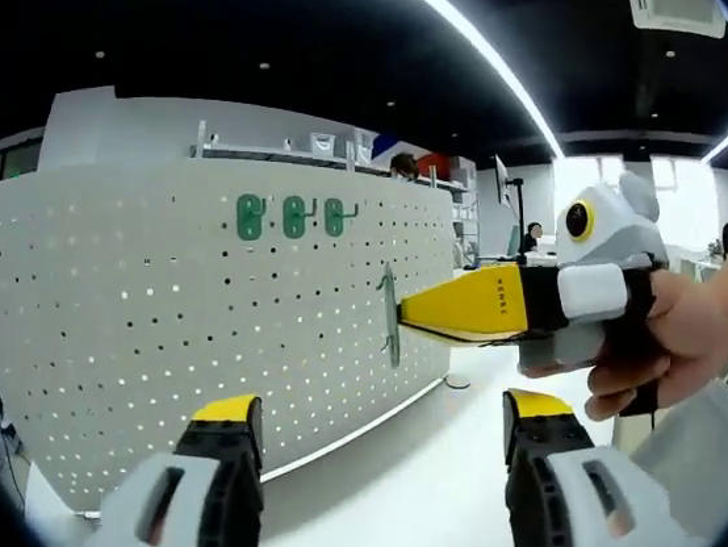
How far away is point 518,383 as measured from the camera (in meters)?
0.463

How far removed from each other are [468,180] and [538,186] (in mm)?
1689

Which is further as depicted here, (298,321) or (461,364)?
(461,364)

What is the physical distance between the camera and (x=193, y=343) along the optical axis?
219 mm

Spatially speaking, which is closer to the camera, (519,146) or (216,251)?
(216,251)

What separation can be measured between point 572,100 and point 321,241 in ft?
14.168

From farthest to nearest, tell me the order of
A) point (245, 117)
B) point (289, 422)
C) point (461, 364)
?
point (245, 117), point (461, 364), point (289, 422)

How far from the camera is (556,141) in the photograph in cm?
348.5

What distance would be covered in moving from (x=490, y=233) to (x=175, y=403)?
575.2 centimetres

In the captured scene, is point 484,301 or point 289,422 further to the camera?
point 289,422

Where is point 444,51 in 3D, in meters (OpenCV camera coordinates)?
(0.752, -2.162, 1.989)

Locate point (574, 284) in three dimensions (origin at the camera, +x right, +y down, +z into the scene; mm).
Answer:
(81, 5, 85)

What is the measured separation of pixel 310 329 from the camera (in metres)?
0.308

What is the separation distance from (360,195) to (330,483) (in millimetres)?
368

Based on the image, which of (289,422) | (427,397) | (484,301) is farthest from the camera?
(427,397)

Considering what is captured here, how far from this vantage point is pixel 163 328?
19.9cm

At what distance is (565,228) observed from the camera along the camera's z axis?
0.150 m

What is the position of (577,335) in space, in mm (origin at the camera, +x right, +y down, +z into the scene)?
(90, 27, 91)

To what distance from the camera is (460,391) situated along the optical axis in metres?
0.473

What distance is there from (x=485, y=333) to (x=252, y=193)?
240 millimetres

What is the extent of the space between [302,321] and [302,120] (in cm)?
327.8

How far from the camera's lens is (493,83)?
2.484 m

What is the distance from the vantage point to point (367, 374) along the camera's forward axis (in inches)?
14.81
